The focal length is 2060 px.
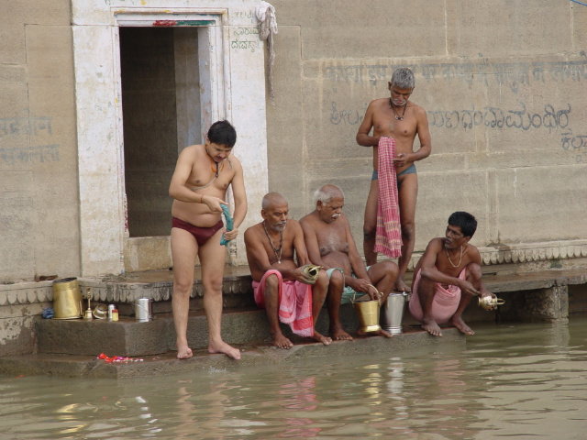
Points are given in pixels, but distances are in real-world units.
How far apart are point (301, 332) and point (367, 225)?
2106mm

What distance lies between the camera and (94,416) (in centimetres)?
1249

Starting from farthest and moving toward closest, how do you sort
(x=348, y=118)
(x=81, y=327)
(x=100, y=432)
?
(x=348, y=118) → (x=81, y=327) → (x=100, y=432)

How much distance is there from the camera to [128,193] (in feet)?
71.4

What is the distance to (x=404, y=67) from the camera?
19.7 m

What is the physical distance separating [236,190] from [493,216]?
5895mm

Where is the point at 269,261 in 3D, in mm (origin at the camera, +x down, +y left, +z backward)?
(325, 189, -16031)

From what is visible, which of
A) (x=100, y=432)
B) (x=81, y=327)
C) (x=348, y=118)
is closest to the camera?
(x=100, y=432)

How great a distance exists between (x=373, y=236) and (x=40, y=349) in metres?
3.20

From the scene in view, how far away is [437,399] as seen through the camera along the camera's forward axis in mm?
12984

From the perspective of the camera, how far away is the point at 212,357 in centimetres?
1498

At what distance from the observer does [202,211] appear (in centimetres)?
1495

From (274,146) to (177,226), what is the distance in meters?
3.73

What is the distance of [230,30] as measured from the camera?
1811cm

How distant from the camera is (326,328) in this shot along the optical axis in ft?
56.1

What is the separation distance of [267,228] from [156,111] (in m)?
4.85

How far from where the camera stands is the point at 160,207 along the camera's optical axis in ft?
69.9

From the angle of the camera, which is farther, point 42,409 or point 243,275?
point 243,275

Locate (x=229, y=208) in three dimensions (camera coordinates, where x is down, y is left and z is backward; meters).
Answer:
(-0.10, 0.57, -18.31)

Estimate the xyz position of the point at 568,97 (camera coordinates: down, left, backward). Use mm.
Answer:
(-1270, -2849, -21344)

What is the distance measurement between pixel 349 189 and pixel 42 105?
3.82 m

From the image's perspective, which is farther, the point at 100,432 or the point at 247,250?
the point at 247,250

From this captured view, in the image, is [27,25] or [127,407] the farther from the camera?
[27,25]
